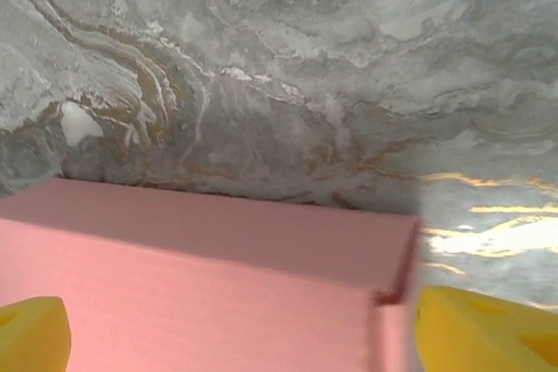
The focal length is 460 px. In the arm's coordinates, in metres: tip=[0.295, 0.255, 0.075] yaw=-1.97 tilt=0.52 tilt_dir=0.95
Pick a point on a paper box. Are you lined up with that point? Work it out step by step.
Paper box: pixel (216, 308)
Spot straight below the gripper: (289, 251)
Error right in the image: about -0.016 m
Error up in the image: about -0.016 m
Image right, in the arm's axes = (cos(yaw), sin(yaw)) = (cos(-1.97), sin(-1.97)) = (-0.389, -0.921)
Image up, in the arm's axes = (-sin(yaw), cos(yaw)) = (0.921, -0.389)
Move = error right * image right + error up * image up = -0.016 * (-0.389, -0.921) + (-0.016) * (0.921, -0.389) = (-0.009, 0.021) m
Target = tip + move = (0.295, 0.255) + (-0.009, 0.021) = (0.286, 0.276) m
Distance to move = sqrt((-0.009)^2 + 0.021^2) = 0.023 m
Lined up (within 0.02 m)? 0.023 >= 0.02, so no
